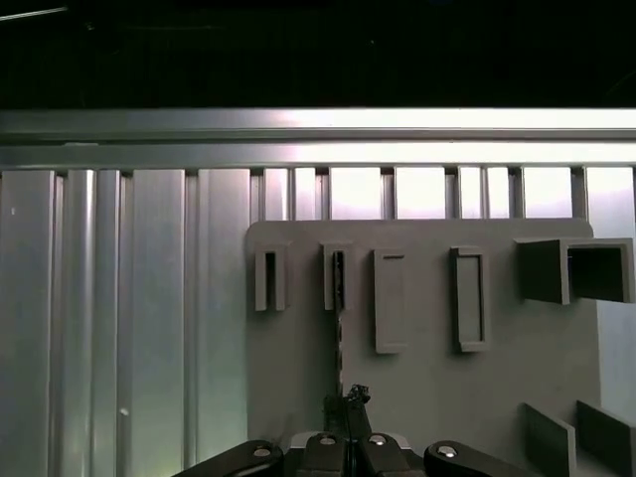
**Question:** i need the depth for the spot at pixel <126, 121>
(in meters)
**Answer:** approximately 0.234 meters

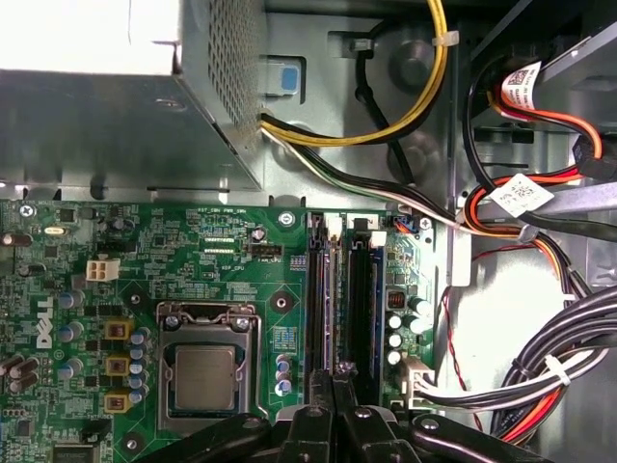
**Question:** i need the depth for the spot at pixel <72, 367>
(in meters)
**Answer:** approximately 0.192 meters

